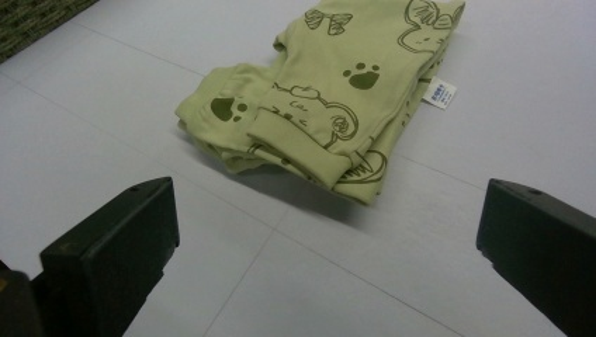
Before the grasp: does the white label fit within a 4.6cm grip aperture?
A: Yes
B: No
A

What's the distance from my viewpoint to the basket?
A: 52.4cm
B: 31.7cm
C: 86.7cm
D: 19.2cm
B

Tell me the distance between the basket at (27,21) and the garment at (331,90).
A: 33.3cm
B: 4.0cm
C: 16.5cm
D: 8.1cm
A

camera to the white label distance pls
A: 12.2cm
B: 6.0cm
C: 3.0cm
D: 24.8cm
D

